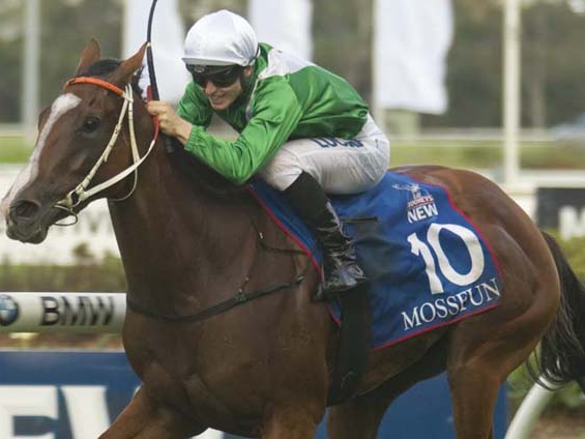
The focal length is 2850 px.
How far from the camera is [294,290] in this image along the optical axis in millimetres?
8523

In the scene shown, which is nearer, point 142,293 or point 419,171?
point 142,293

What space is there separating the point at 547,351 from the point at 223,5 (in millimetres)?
70005

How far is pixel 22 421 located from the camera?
32.0 feet

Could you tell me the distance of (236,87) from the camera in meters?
8.54

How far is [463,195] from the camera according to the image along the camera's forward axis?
382 inches

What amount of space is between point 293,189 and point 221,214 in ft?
0.76

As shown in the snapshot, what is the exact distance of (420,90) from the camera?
109 feet

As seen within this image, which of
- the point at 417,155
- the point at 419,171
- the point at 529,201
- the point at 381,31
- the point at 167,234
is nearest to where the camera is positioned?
the point at 167,234

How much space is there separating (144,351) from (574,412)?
18.1ft

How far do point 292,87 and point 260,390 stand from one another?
3.16ft

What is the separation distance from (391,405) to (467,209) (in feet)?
4.08

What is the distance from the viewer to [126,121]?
803 cm

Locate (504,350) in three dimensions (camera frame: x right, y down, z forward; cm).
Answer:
(71, 44, 952)

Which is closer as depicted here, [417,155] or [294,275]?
[294,275]

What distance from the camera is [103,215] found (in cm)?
2221

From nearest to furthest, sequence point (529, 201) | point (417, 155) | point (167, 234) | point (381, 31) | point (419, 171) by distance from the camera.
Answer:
point (167, 234)
point (419, 171)
point (529, 201)
point (381, 31)
point (417, 155)

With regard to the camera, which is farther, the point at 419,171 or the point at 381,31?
the point at 381,31

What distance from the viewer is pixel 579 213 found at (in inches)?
889

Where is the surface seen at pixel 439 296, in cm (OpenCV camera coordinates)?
(48, 25, 922)

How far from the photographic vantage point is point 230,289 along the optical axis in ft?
27.5

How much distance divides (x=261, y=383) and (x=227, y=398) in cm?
12

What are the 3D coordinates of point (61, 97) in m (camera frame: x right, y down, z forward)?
(-0.64, -0.33, 7.85)
